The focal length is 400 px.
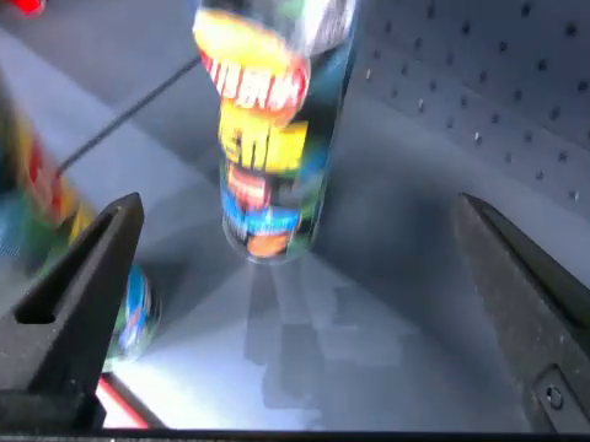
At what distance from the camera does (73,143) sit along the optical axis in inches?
12.05

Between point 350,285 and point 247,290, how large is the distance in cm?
6.9

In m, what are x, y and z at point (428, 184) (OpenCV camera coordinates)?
(0.102, -0.028, 0.320)

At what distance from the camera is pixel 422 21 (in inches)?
11.45

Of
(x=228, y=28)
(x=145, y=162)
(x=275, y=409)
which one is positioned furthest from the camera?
(x=145, y=162)

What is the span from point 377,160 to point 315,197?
5.28 inches

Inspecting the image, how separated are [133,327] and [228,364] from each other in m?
0.062

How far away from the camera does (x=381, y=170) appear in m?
0.321

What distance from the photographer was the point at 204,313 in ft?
0.835

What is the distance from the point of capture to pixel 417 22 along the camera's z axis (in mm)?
293

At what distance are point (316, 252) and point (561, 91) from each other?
7.34 inches

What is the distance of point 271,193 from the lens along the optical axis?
0.606 feet

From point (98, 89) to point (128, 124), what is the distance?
50 mm

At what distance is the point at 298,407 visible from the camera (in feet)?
0.772

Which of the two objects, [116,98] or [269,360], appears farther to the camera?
[116,98]

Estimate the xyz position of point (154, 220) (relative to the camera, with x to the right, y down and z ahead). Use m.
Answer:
(-0.100, 0.000, 0.282)

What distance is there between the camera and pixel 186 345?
9.61 inches

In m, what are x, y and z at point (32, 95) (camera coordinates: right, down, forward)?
(-0.220, -0.106, 0.324)

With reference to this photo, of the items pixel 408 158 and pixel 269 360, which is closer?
pixel 269 360

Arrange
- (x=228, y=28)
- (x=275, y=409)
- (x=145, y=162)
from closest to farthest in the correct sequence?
(x=228, y=28), (x=275, y=409), (x=145, y=162)

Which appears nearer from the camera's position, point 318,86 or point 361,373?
point 318,86

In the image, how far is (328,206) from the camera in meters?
0.301

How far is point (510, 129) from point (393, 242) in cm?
12.1
